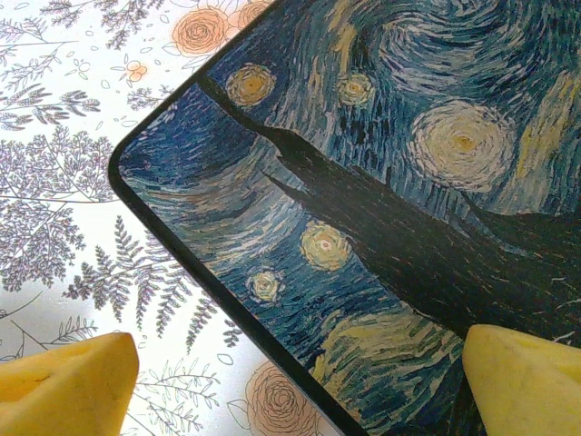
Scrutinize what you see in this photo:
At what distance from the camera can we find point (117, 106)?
235mm

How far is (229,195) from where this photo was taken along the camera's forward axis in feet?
0.393

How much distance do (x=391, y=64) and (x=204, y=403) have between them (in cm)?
17.6

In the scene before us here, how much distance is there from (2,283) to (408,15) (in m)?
0.256

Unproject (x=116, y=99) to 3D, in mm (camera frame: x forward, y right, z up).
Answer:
(237, -119, 80)

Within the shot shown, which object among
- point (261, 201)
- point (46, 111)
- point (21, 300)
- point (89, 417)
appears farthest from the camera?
point (46, 111)

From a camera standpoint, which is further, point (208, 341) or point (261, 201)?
point (208, 341)

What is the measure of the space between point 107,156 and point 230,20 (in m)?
0.125

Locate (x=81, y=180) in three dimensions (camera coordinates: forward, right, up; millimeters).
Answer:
(222, -134, 24)

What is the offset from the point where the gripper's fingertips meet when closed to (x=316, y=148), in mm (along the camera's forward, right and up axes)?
(26, 6, 58)

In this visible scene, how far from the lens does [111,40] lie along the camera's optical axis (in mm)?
252

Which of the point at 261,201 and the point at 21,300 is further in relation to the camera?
the point at 21,300

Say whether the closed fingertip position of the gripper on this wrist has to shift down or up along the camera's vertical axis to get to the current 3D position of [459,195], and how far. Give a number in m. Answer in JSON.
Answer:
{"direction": "up", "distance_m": 0.042}

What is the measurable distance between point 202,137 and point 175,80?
0.449ft

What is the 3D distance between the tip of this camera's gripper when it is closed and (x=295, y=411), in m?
0.098

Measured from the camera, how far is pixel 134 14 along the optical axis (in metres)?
0.256

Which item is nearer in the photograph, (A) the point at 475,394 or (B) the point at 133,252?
(A) the point at 475,394

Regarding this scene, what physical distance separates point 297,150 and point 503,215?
0.226ft

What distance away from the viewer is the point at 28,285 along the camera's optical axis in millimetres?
206

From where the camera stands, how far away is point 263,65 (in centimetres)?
12.7

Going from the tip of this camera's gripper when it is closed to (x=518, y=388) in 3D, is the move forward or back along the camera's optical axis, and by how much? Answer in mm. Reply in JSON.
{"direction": "back", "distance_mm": 21}

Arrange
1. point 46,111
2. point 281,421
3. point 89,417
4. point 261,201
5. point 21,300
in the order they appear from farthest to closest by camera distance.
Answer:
1. point 46,111
2. point 21,300
3. point 281,421
4. point 261,201
5. point 89,417

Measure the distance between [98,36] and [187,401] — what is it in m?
0.253

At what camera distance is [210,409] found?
17.6cm

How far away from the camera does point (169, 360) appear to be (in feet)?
0.607

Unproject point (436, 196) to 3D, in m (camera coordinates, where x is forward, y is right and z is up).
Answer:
(0.113, 0.046, 0.007)

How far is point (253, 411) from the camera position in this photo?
17.4 cm
